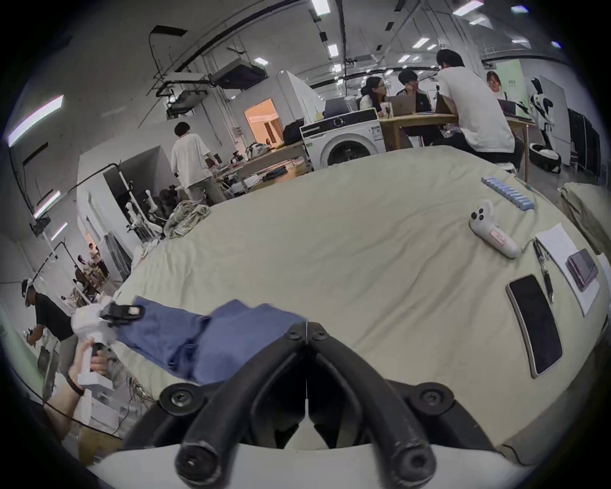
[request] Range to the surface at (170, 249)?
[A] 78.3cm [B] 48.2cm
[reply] A
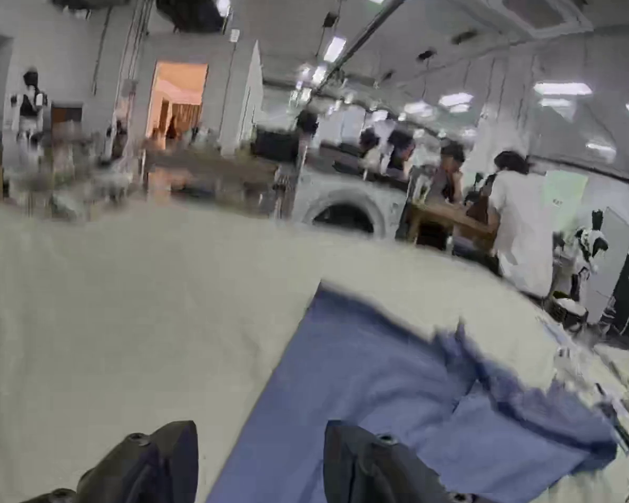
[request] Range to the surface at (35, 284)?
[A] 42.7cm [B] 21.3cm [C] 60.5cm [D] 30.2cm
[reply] D
